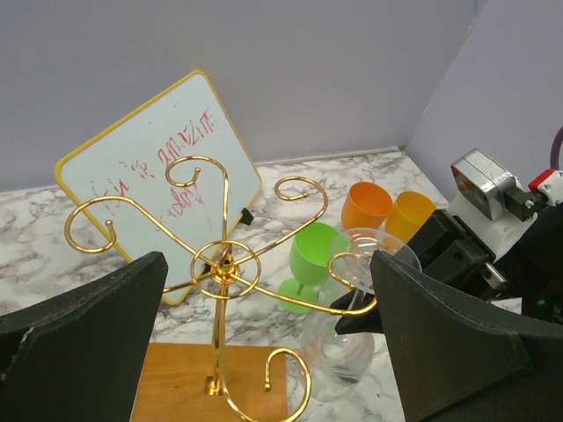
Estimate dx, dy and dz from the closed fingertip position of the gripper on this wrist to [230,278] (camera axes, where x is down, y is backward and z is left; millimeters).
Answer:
(33, -135, 37)

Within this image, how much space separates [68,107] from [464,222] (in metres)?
0.653

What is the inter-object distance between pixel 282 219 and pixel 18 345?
0.703 metres

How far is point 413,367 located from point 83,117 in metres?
0.704

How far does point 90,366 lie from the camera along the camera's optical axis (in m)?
0.090

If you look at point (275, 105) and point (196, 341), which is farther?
point (275, 105)

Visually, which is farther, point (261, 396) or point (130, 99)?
point (130, 99)

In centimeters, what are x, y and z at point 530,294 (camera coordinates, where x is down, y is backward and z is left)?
(7.3, -31.6, -22.8)

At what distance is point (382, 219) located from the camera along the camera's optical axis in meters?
0.601

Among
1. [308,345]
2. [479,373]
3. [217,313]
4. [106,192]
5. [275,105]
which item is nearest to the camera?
[479,373]

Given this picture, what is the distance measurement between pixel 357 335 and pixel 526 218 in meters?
0.165

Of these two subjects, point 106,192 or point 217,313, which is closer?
point 217,313

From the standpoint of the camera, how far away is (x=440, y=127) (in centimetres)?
95.4

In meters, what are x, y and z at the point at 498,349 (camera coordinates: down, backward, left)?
(0.025, -0.063, -0.039)

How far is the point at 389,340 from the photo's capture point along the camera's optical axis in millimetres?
126

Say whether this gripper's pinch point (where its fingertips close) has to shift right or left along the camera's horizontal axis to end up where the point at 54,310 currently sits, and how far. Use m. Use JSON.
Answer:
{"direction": "left", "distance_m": 0.050}

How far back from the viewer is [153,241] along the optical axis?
0.537 metres

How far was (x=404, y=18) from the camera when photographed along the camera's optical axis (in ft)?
2.390

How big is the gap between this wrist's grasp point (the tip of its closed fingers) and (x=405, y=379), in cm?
6.9

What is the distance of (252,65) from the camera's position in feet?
2.233

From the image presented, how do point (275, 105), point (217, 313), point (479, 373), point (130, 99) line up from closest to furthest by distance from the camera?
1. point (479, 373)
2. point (217, 313)
3. point (130, 99)
4. point (275, 105)

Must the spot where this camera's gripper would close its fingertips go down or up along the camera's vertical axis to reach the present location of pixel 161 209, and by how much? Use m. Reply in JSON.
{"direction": "up", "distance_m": 0.028}

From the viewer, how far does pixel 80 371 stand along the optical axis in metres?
0.087

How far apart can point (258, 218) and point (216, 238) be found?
12.9 cm

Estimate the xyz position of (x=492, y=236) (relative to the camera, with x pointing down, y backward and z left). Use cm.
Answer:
(1.6, -26.3, -16.0)

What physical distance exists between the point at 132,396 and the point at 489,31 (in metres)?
0.969

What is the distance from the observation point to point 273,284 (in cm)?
65.1
